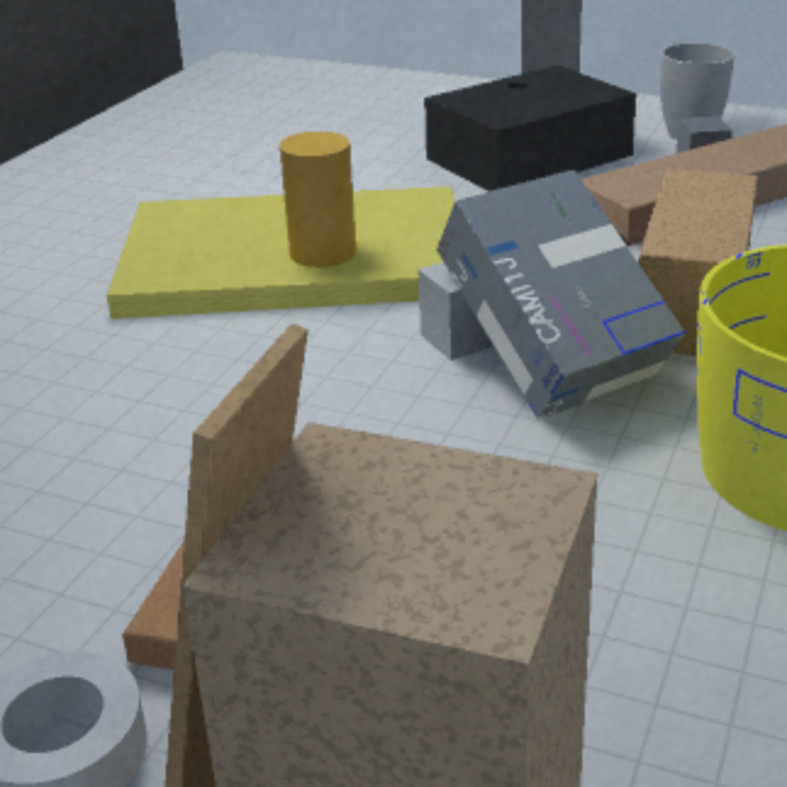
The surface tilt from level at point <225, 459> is 78 deg.
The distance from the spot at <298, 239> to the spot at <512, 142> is 0.187m.
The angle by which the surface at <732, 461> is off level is 83 deg.
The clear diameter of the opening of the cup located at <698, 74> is 0.050m.
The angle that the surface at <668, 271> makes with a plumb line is 1 deg.
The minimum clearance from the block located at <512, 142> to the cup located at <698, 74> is 0.037m.
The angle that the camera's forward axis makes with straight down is 57 deg.
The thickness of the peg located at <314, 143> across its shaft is 0.039m.
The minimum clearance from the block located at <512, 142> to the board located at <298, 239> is 0.035m.
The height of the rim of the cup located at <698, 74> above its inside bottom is 0.061m.
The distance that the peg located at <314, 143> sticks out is 0.067m.
